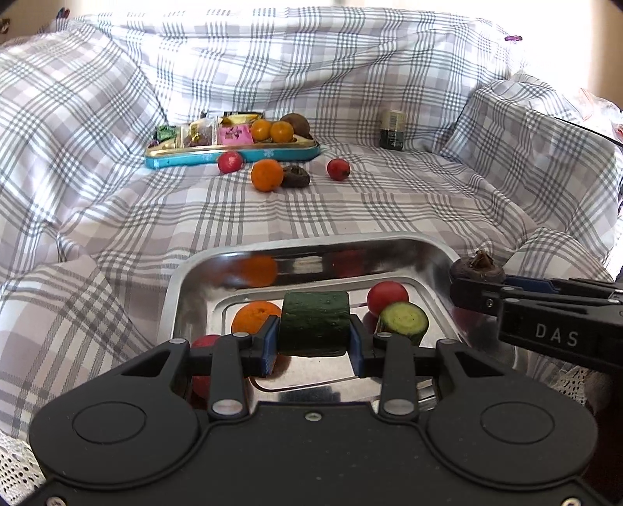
how wide the orange at (267, 173) is? Tell me briefly. Close to 0.041 metres.
Depth of the red fruit at (338, 169) from the viewer? Tell me briefly. Around 0.402 metres.
Who is nearer to the camera, the tin tray at (206, 290) or the orange at (267, 173)? Answer in a sentence. The tin tray is closer.
